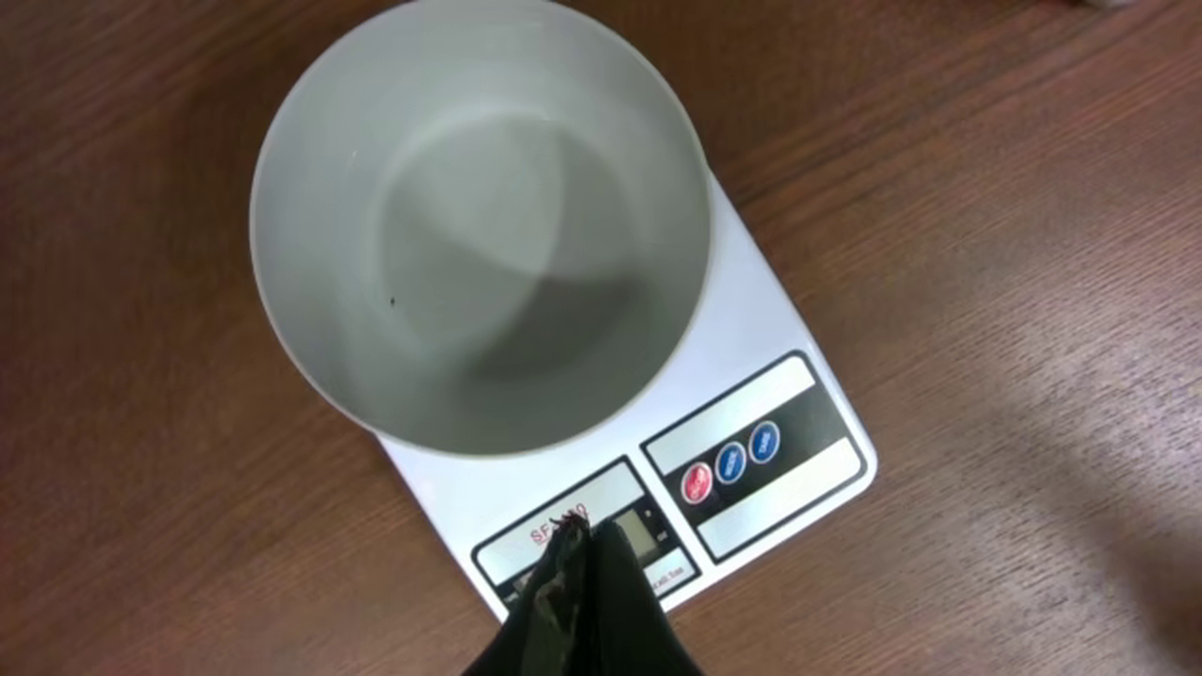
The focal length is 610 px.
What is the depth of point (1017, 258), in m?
0.240
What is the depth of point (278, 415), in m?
0.244
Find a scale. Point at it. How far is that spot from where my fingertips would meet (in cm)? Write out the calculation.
Where the fingertips would meet: pixel (596, 554), depth ≈ 9.5 cm
Scale: pixel (737, 453), depth ≈ 22.3 cm
Forward = object depth − fingertip depth = 22.3 − 9.5 = 12.8 cm
Right of the fingertips ≈ 5.0 cm
Down from the fingertips ≈ 0.8 cm
Distance = √(forward² + right² + down²) = √(12.8² + 5.0² + 0.8²) = 13.8 cm
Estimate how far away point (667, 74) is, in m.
0.240
